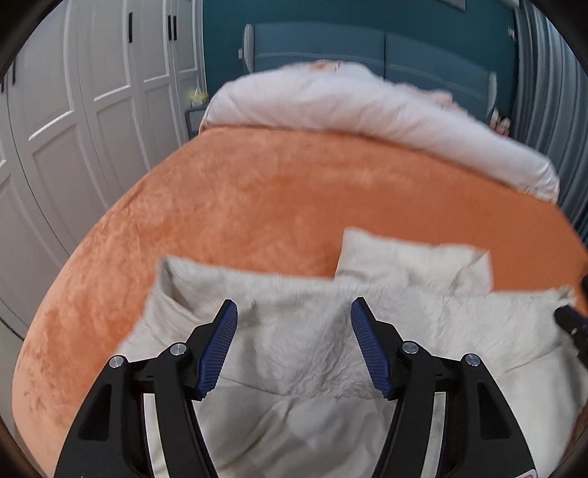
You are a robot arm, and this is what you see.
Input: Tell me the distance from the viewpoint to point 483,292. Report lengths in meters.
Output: 0.213
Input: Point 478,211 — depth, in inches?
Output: 16.1
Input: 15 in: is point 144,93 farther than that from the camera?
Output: Yes.
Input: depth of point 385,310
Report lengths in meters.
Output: 0.194
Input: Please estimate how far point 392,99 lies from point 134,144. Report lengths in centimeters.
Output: 131.0
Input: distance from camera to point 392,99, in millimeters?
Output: 583
